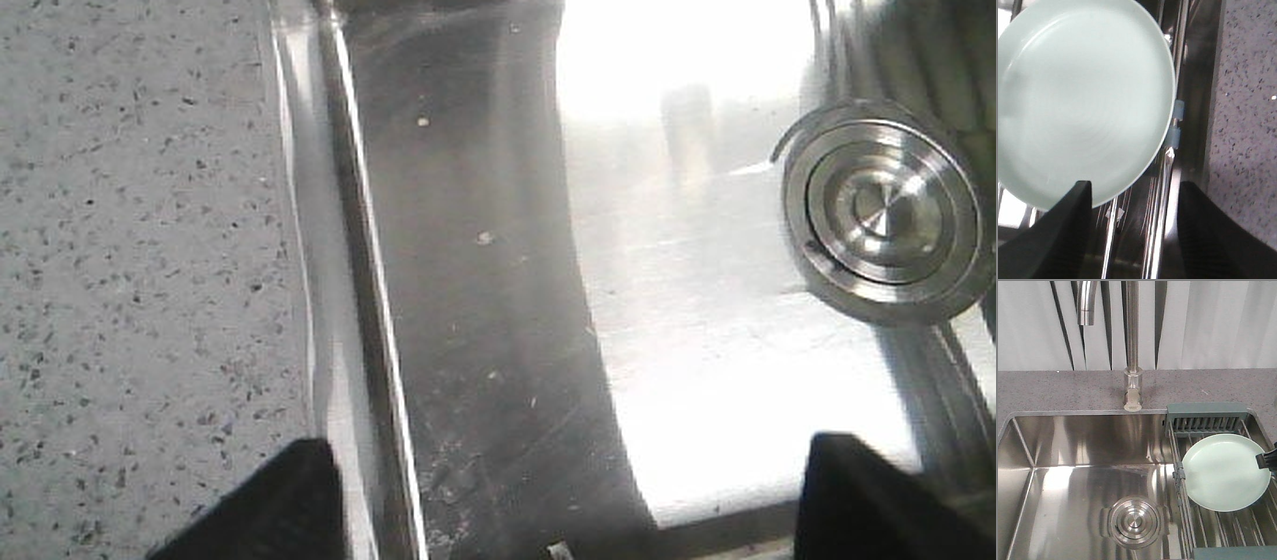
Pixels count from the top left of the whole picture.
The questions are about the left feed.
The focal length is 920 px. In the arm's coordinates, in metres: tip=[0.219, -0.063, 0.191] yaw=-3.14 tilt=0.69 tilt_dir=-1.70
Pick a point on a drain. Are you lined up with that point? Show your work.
Drain: pixel (883, 214)
Spot straight below the gripper: (480, 536)
Error right in the picture ≈ 0.217 m
Error up in the picture ≈ 0.175 m
Picture right, in the arm's axes = (cos(yaw), sin(yaw)) = (cos(-3.14), sin(-3.14)) = (-1.000, -0.002)
Picture up, in the arm's axes = (-sin(yaw), cos(yaw)) = (0.002, -1.000)
Move = error right × picture right + error up × picture up = 0.217 × (-1.000, -0.002) + 0.175 × (0.002, -1.000) = (-0.217, -0.175) m
Goal = tip + move = (0.219, -0.063) + (-0.217, -0.175) = (0.002, -0.238) m
Length of the move = √((-0.217)² + (-0.175)²) = 0.279 m
Lined up (within 0.02 m)? 0.279 ≥ 0.02, so no
